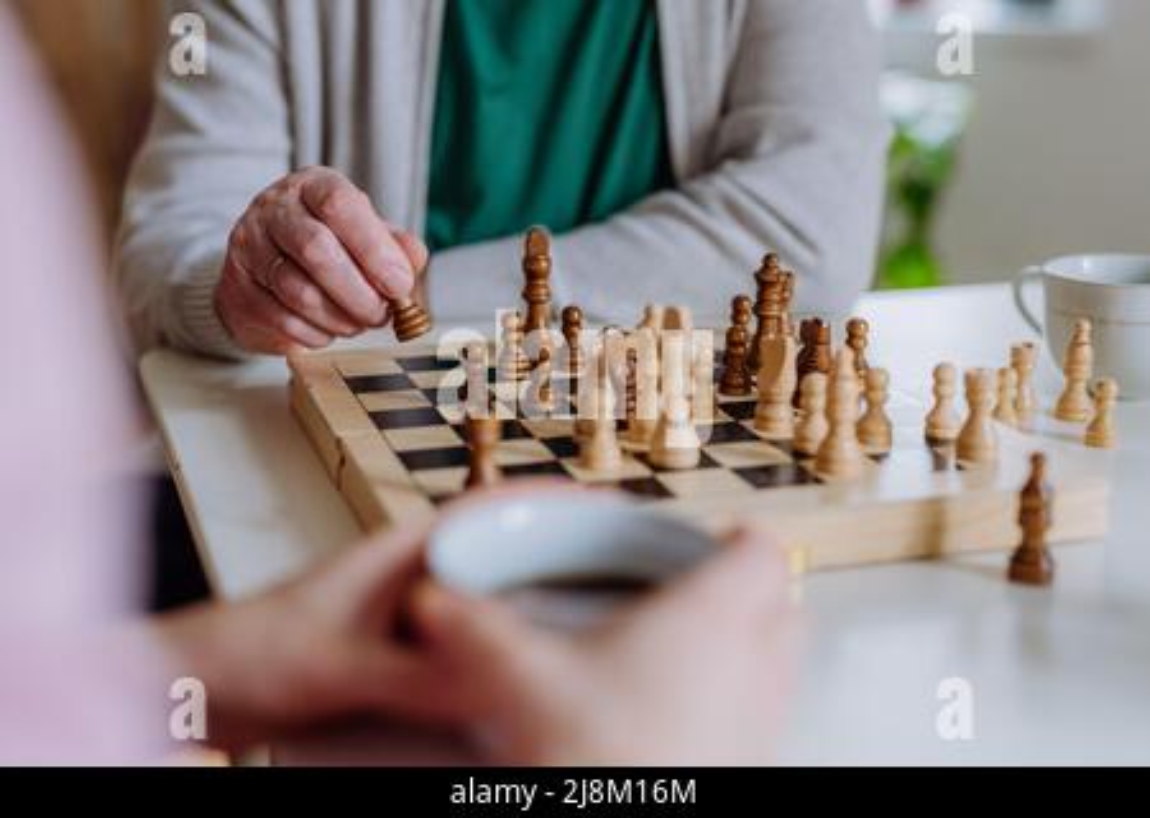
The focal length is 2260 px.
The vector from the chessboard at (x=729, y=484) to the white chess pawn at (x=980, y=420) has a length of 12.9cm.
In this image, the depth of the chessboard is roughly 102.7cm.
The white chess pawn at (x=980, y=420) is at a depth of 106.3cm.
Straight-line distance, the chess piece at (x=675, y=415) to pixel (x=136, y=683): 31.6cm.
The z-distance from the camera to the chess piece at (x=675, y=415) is 105.5cm.
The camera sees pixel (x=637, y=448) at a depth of 107.4cm.
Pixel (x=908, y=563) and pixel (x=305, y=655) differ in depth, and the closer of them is pixel (x=305, y=655).
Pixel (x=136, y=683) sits 84.1cm from the camera.
